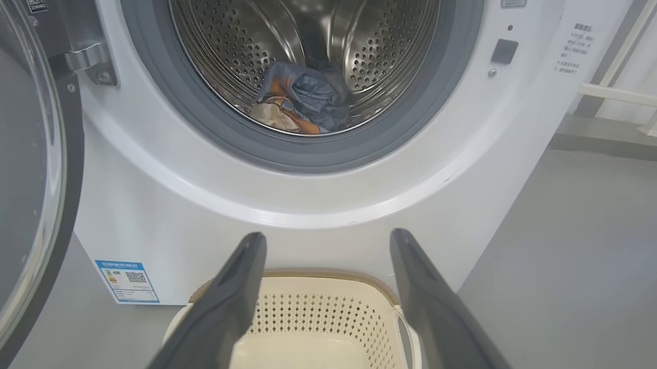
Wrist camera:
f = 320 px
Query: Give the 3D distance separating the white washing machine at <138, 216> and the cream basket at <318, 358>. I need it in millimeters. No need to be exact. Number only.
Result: 312
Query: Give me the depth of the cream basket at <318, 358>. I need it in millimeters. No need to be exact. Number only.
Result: 455
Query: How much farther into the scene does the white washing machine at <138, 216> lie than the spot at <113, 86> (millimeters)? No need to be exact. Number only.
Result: 75
